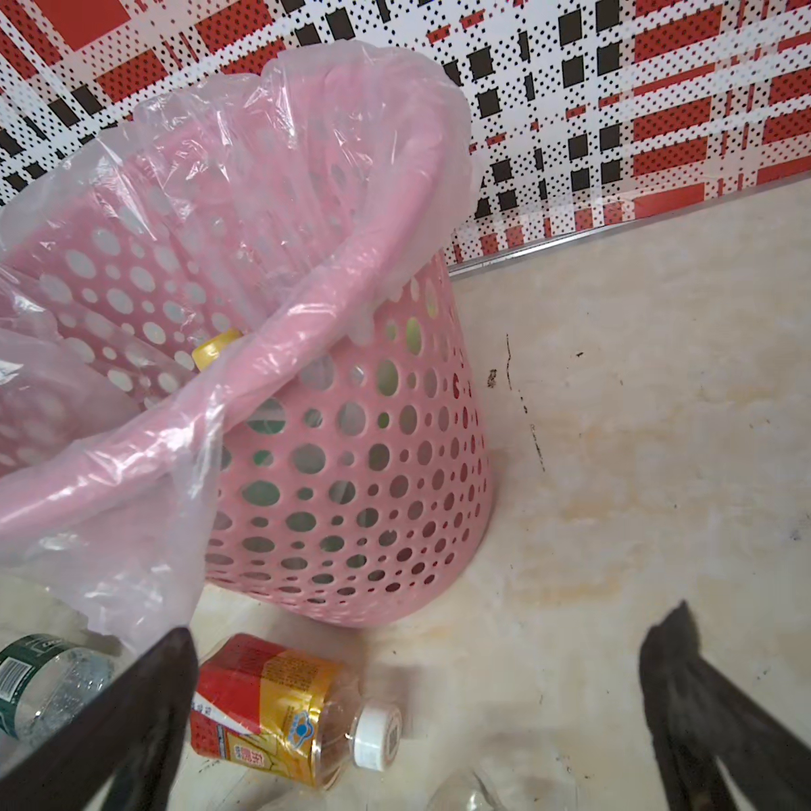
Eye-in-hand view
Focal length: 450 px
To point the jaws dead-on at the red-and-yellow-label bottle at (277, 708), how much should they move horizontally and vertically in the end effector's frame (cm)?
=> 8.0 cm to the left, 18.3 cm down.
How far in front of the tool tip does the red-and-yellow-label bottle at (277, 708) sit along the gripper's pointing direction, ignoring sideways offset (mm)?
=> 101 mm.
